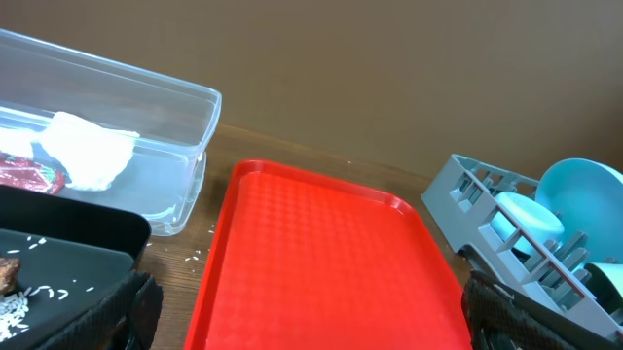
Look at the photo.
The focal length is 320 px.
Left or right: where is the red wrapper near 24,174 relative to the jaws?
Left, I think.
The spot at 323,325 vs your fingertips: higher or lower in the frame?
In the frame, the spot at 323,325 appears lower than the fingertips.
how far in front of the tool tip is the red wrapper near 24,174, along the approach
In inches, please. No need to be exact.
Estimated 8 in.
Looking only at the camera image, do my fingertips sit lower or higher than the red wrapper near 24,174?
In the camera image, the fingertips appear lower than the red wrapper near 24,174.
